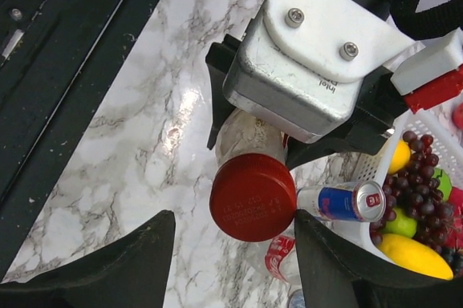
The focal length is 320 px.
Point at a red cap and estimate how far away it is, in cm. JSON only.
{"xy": [253, 188], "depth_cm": 13.6}
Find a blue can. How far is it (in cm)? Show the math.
Location: (355, 200)
Edge pixels: (341, 184), (341, 220)
Size in the image = 220 - 184 = 36 px
True size: about 4.6 cm
Depth = focal length * true size / size in the image = 320 * 4.6 / 36 = 40.9 cm
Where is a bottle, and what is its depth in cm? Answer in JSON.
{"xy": [273, 258], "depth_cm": 37.3}
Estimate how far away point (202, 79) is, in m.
0.441
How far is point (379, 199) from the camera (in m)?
0.393
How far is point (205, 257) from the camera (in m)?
0.417
